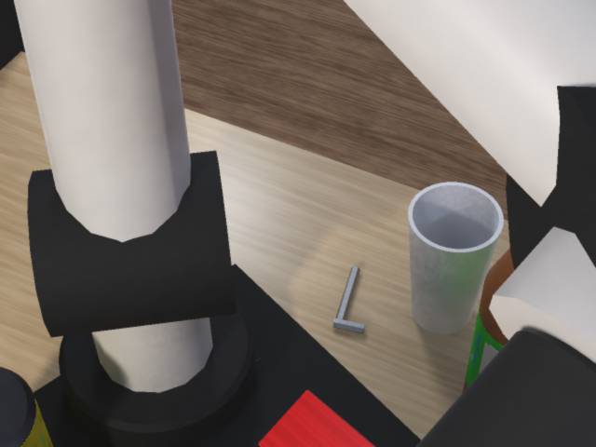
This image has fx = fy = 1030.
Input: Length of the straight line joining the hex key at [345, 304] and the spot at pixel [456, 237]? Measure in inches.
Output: Best guess: 3.9 inches.
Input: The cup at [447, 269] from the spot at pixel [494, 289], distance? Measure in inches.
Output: About 3.6 inches apart.
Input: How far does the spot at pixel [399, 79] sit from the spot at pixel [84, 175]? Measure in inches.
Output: Roughly 55.6 inches.
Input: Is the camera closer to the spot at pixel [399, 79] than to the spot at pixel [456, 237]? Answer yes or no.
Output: no
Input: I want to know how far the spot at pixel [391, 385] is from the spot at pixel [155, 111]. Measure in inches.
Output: Best guess: 11.6 inches.
